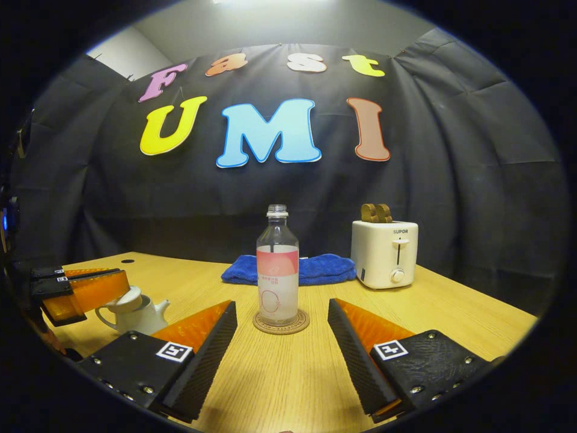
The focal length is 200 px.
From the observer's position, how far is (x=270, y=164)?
540 mm

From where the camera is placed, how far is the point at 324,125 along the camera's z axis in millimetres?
526

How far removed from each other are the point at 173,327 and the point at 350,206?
52.2 cm

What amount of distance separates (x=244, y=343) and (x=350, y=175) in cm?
52.0

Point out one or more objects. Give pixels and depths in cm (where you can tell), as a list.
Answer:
- pink label [277, 270]: 20.4 cm
- round cork coaster [280, 323]: 21.0 cm
- small white ceramic lid [127, 299]

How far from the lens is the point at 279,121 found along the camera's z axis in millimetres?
536

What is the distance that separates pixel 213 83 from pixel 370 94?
62.3 centimetres

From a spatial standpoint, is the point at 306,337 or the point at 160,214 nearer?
the point at 306,337

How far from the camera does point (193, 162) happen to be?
0.560m

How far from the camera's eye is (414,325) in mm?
174

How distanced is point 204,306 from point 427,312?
361mm

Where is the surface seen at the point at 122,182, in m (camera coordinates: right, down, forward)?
(-0.695, -0.171, 0.566)

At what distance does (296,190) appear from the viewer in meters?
0.537

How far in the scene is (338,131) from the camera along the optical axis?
52.4 centimetres

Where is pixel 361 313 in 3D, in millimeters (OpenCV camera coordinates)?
(52, 76, 111)

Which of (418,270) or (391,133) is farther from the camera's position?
(391,133)

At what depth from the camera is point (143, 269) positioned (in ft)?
1.374

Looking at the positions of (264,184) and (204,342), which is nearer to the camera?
(204,342)
